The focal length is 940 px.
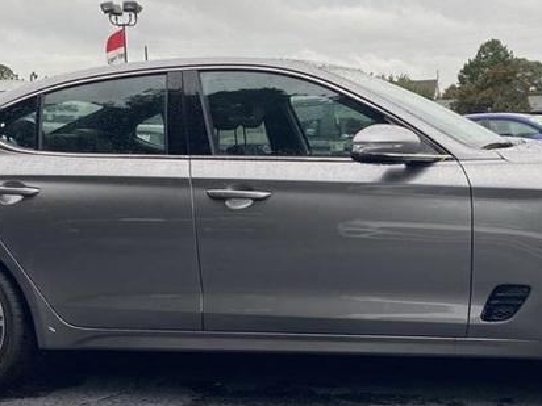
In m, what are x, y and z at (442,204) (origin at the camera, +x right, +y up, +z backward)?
(0.75, -0.01, -4.06)

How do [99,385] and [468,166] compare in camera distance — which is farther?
[99,385]

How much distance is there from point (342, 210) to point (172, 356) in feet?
5.64

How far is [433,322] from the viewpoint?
409 centimetres

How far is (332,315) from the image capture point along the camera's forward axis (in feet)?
13.7

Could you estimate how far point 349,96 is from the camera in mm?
4344

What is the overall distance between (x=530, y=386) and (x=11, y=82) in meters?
73.5

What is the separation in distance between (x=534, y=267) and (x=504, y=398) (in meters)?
0.73

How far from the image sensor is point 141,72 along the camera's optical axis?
4600 millimetres

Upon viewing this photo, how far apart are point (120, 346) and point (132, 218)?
0.65 metres

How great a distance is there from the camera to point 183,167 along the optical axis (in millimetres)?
4380

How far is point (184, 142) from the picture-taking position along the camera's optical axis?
4.45m

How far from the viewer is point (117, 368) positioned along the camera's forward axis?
5195mm

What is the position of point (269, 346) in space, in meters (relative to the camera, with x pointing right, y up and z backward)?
(-0.01, -0.66, -4.30)

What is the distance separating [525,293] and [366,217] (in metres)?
0.77

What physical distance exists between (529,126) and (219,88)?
1159 centimetres

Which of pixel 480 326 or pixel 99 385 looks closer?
pixel 480 326

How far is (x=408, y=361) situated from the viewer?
16.6 ft

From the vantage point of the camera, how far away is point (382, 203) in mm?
4116

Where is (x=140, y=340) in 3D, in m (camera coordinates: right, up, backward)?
(-0.63, -0.66, -4.50)
